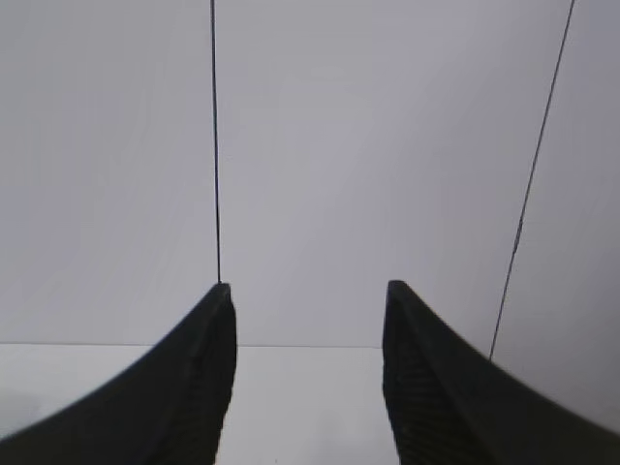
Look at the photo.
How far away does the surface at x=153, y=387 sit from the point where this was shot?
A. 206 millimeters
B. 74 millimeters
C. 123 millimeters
B

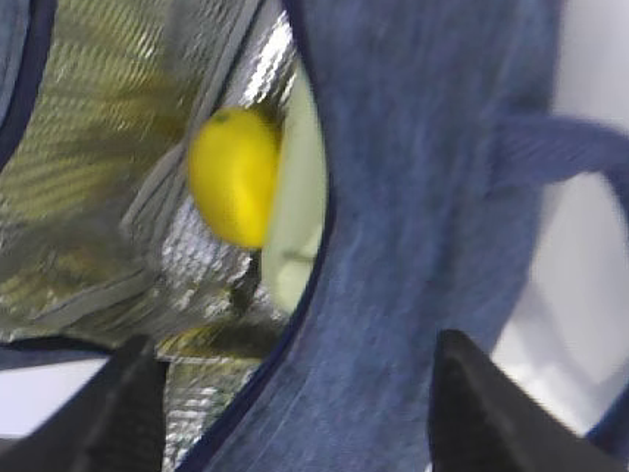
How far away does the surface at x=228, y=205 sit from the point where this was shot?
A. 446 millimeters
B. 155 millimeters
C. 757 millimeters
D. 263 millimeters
D

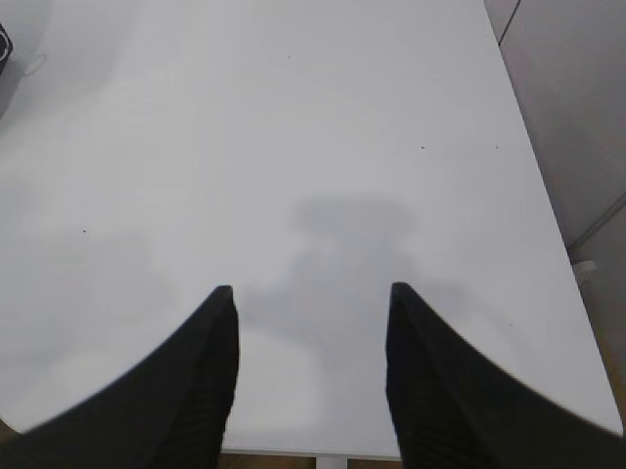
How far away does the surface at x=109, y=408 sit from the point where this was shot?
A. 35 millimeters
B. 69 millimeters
B

